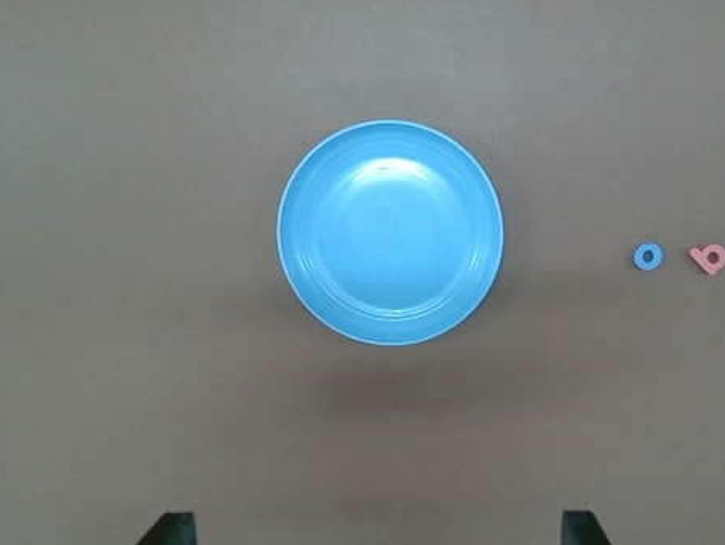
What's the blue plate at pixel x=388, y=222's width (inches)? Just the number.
8
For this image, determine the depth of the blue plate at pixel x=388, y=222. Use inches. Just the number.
22
